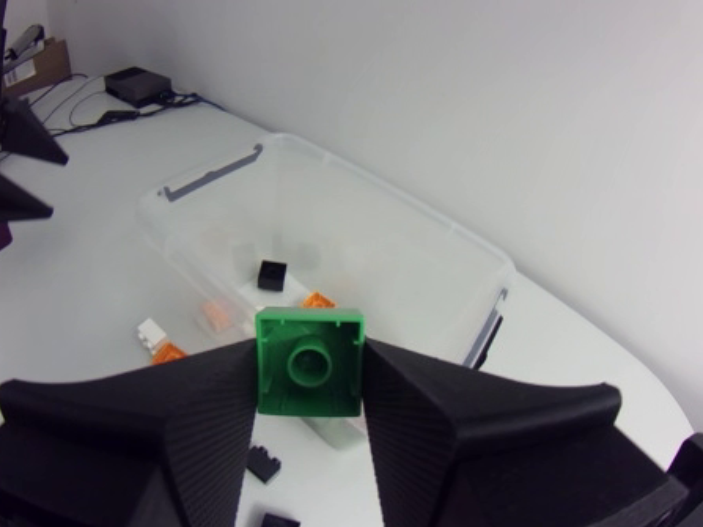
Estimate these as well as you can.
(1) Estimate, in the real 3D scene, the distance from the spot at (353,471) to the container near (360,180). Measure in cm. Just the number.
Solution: 28.1
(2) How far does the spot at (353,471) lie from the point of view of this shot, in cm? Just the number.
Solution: 30.6
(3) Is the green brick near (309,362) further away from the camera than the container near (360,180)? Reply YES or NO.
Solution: NO.
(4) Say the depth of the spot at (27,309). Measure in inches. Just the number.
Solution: 12.9
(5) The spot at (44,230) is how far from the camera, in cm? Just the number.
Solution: 42.2
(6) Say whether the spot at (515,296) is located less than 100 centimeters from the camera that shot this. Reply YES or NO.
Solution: YES.
